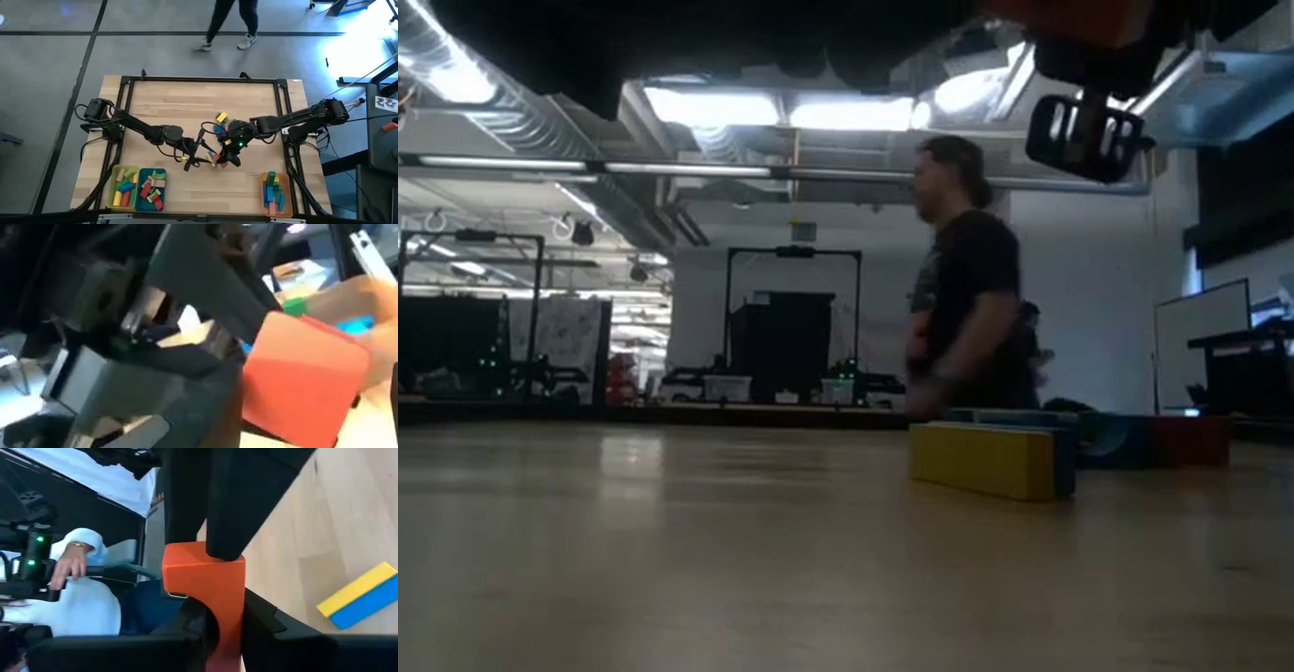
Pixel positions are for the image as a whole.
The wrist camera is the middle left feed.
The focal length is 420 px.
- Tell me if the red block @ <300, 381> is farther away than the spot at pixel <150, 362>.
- no
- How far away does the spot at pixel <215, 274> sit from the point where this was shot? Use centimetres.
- 12.7cm
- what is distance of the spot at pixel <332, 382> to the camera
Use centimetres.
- 10.3cm
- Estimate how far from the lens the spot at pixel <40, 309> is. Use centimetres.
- 13.6cm
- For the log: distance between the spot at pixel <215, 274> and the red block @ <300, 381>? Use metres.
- 0.043m
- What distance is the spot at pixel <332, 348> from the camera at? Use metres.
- 0.103m
